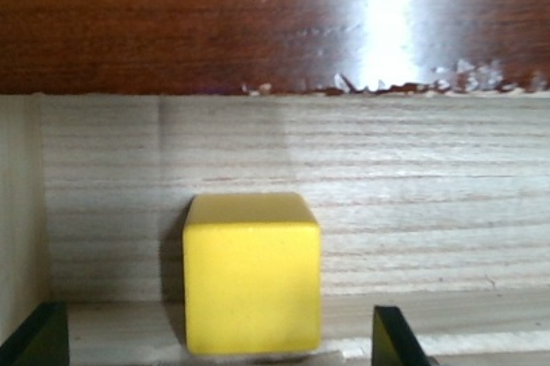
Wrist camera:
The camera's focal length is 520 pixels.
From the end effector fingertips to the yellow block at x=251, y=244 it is 2.7 cm.
